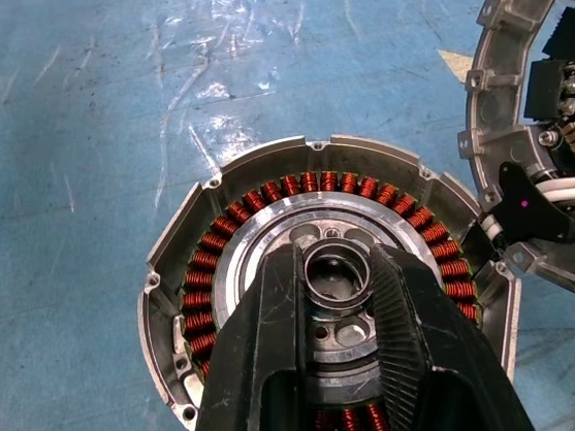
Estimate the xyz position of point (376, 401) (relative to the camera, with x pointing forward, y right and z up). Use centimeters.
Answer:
(8.7, 1.9, -4.0)

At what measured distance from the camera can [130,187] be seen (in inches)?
6.50

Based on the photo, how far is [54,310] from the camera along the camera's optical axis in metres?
0.135

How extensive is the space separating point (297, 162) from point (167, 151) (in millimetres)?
77

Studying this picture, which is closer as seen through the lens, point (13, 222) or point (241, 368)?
point (241, 368)

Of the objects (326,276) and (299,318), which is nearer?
(299,318)

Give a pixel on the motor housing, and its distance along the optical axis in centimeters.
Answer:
(272,176), 12.2 centimeters

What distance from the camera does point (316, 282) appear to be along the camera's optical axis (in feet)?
0.354

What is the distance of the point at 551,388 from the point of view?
11.5 cm

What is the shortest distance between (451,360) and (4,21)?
0.314m

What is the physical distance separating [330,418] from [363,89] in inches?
5.91

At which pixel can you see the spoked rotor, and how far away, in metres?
(338,307), 0.096 metres

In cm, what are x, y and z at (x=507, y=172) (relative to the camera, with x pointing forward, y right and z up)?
(10.2, 5.6, 1.1)

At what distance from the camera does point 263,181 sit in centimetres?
12.2

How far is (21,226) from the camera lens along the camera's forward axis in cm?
15.6

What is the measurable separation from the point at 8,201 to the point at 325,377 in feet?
0.489

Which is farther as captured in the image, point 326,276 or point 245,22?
point 245,22

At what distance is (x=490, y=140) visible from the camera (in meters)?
0.108

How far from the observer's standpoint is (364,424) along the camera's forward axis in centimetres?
8.7
